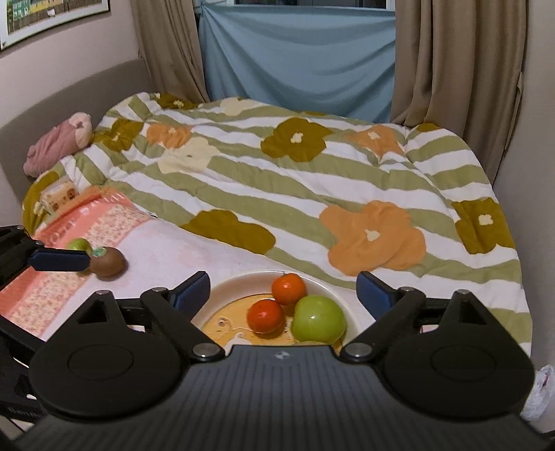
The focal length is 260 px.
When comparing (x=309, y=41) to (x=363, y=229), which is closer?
(x=363, y=229)

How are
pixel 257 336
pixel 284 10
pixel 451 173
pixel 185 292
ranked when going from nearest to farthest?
pixel 185 292, pixel 257 336, pixel 451 173, pixel 284 10

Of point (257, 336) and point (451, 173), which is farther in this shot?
point (451, 173)

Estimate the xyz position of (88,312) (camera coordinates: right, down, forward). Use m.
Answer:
(-0.065, 0.032, 0.064)

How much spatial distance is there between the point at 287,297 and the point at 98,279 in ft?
0.969

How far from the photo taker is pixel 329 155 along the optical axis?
777mm

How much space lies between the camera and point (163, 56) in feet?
4.150

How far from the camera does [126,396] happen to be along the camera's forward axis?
0.110 feet

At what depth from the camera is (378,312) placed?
103mm

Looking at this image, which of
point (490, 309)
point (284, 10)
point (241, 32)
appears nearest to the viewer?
point (490, 309)

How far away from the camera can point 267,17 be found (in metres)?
1.107

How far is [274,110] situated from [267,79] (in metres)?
0.451

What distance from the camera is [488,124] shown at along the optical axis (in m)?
0.862

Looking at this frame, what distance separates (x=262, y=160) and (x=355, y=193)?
1.091ft

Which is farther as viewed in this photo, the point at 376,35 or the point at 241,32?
the point at 241,32

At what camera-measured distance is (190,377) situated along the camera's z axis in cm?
4.4

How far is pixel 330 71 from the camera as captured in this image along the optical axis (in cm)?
120.1

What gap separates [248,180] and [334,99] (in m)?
0.822

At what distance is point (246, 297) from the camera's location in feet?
0.964

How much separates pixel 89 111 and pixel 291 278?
1.421 meters

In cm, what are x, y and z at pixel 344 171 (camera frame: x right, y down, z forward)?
(18.2, -12.5, 73.3)

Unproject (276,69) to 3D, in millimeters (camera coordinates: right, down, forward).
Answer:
(-30, -814, 1292)

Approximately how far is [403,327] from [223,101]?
1406 millimetres
